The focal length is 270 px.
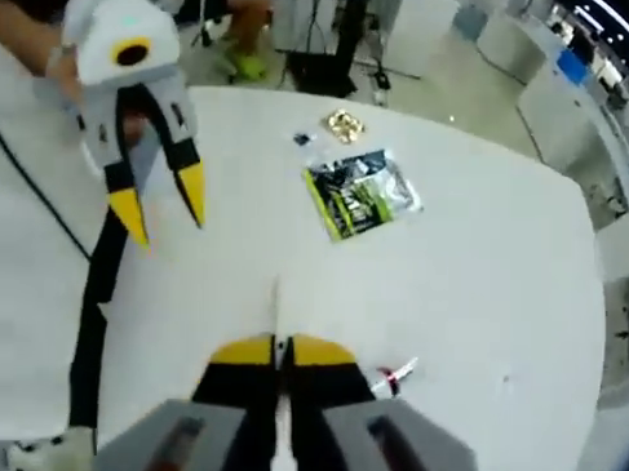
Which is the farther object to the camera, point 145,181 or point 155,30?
point 145,181

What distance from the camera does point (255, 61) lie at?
140.3 centimetres

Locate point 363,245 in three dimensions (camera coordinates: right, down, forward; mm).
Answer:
(64, 14, 351)

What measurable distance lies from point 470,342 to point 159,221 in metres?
0.47

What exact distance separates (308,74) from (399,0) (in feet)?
2.69

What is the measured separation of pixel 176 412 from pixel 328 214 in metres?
0.32

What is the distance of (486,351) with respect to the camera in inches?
12.84

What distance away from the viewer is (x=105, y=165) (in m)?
0.14

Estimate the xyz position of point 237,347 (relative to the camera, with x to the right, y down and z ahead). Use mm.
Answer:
(-31, 47, 101)

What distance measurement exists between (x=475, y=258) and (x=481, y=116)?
79.65 inches

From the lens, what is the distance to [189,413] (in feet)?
0.17

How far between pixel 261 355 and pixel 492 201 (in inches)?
19.78

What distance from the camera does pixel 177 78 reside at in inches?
6.53

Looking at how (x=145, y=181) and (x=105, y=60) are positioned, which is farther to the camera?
(x=145, y=181)

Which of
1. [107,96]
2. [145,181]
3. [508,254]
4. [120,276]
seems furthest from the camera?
[508,254]

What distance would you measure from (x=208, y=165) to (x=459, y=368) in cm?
46.2

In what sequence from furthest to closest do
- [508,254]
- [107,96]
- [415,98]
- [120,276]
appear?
[415,98]
[508,254]
[120,276]
[107,96]

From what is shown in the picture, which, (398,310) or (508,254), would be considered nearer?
(398,310)

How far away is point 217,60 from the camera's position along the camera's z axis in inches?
58.97

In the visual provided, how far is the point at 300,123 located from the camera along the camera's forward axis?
40.9 centimetres

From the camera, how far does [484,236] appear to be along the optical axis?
39.8cm

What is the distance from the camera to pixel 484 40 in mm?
2215

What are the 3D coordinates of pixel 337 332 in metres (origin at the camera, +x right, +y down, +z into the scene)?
(0.029, 0.115, 0.306)
